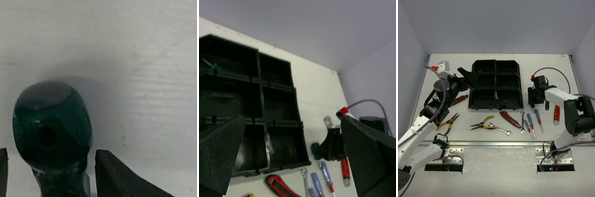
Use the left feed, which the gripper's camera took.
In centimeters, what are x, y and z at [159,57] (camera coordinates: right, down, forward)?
(2.7, -1.8, 15.3)

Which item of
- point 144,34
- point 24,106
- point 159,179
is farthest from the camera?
point 159,179

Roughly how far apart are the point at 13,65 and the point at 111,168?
0.225 feet

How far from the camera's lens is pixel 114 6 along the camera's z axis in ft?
0.47

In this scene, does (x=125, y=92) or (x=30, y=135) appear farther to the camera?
(x=125, y=92)

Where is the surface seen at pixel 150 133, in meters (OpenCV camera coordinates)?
(0.025, 0.017, 0.167)

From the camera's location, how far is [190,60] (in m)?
0.15

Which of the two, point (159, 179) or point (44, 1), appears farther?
point (159, 179)

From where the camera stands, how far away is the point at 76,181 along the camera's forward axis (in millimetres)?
146

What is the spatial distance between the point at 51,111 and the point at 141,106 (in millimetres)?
52

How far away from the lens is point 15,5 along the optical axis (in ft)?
0.46

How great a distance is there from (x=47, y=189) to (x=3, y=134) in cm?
3.9

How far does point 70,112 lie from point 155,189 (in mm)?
48

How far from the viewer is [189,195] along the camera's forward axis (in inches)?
7.19

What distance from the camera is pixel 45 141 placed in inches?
5.17

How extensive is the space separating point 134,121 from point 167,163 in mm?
30

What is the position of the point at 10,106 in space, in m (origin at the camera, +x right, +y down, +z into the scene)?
(-0.043, 0.004, 0.158)

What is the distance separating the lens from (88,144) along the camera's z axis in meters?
0.14

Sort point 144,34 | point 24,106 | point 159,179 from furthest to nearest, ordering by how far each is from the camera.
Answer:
point 159,179 > point 144,34 > point 24,106

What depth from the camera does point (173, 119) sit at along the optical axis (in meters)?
0.17

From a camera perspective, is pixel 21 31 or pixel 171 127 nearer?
pixel 21 31

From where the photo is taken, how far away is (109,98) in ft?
0.52

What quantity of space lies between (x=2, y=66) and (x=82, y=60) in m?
0.04
